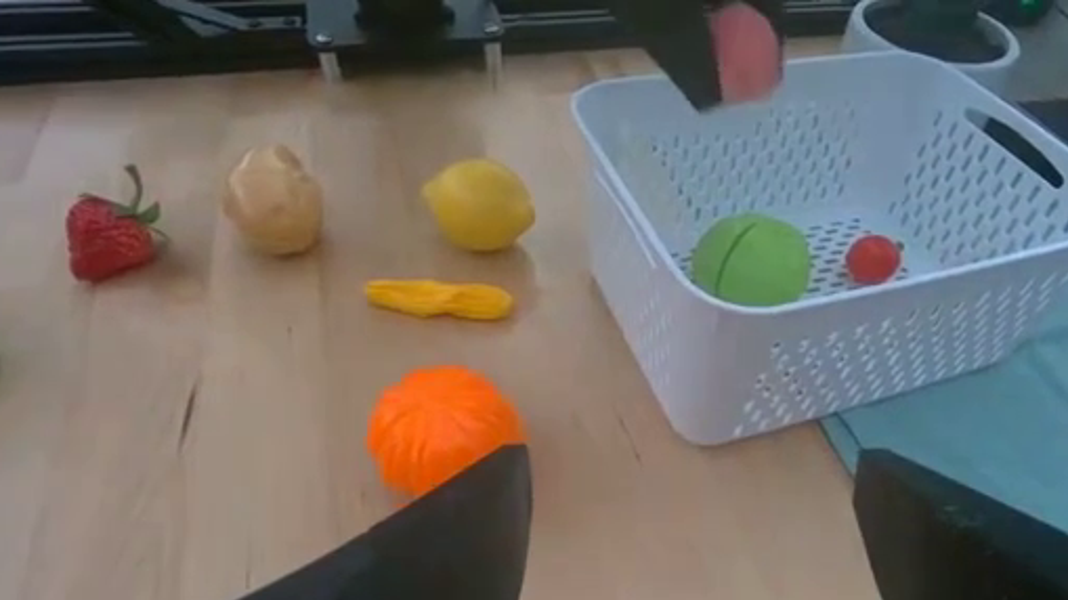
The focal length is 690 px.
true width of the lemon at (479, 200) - 0.045 meters
